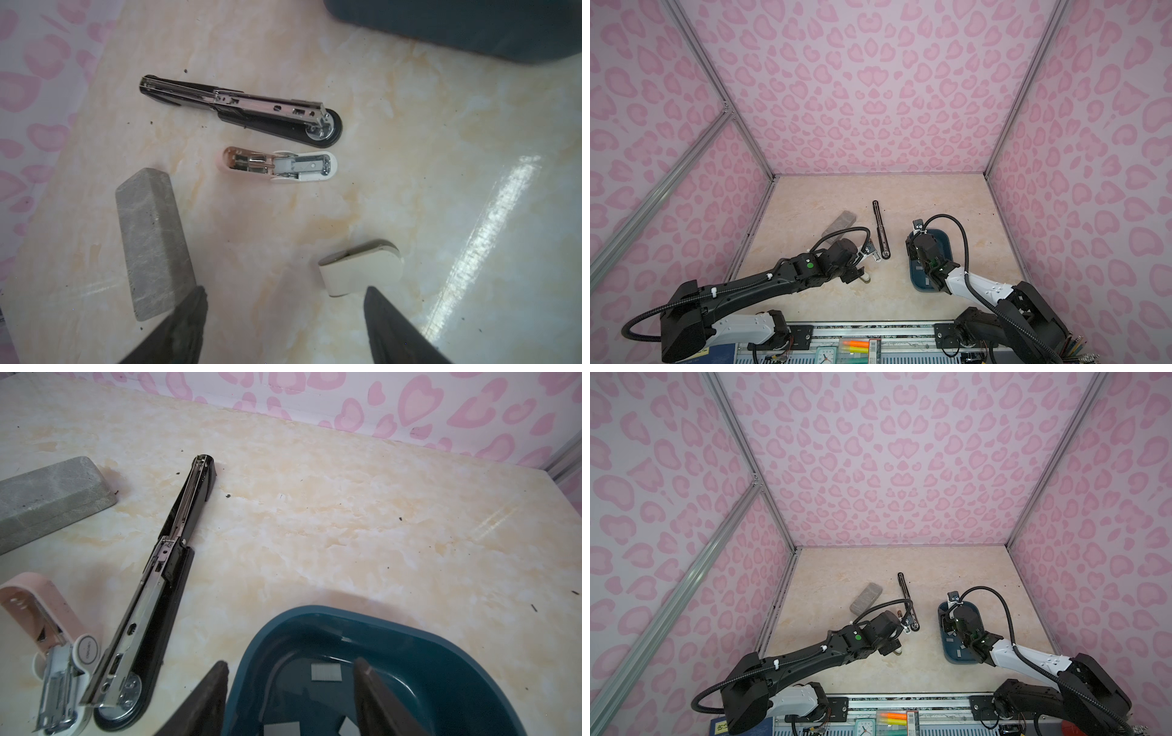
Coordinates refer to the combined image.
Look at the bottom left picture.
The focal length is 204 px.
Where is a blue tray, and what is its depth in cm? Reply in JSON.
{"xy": [393, 627], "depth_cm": 13.9}
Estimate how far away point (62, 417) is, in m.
0.365
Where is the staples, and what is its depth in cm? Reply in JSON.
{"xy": [325, 672], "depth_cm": 17.7}
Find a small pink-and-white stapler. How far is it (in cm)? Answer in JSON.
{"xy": [59, 639], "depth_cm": 15.8}
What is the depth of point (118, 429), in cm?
35.8
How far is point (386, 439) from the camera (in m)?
0.404
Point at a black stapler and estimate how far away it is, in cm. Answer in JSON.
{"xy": [157, 589], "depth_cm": 18.2}
